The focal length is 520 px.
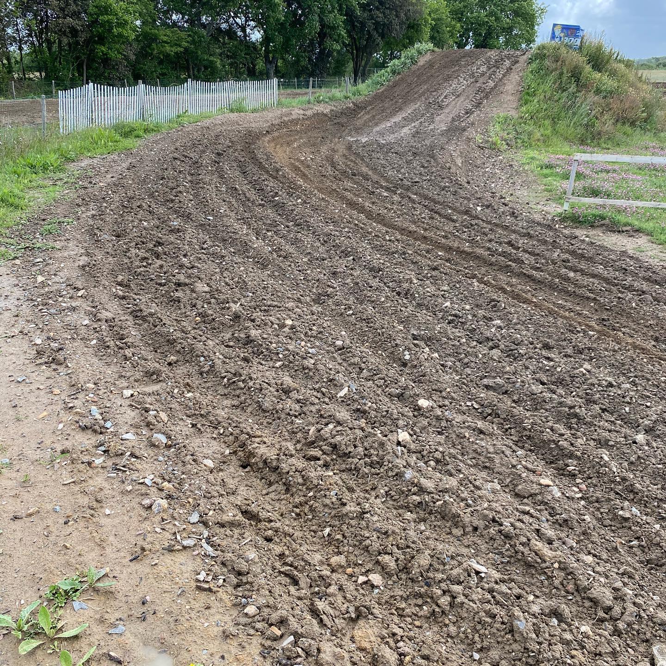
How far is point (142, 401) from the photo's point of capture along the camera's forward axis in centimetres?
456

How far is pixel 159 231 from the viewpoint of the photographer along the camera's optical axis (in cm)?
806

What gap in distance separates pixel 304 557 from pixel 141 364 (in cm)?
270

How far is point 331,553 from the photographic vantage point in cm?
331

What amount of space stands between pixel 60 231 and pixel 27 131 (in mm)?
6669

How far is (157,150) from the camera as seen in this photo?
41.6ft

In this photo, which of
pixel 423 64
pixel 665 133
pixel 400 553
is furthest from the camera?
pixel 423 64

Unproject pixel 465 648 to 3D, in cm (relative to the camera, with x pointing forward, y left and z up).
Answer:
(281, -71, -169)

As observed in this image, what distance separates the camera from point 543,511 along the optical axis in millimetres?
3564

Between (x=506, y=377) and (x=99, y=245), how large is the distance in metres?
5.93

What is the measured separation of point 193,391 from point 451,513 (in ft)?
8.24

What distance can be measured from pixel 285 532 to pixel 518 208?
8.53 metres

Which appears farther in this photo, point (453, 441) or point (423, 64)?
point (423, 64)

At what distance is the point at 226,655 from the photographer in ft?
8.82

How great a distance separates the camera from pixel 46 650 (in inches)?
104

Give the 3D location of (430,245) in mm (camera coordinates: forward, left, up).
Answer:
(7977, -1490, 1328)

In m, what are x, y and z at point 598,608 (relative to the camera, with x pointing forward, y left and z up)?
(3.00, -1.52, -1.58)

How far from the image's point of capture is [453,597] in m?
3.03

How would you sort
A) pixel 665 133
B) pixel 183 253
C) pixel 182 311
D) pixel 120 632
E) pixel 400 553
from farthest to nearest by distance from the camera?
pixel 665 133
pixel 183 253
pixel 182 311
pixel 400 553
pixel 120 632

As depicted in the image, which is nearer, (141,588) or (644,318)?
(141,588)

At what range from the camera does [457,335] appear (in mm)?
5633

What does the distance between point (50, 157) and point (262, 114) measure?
31.8 ft
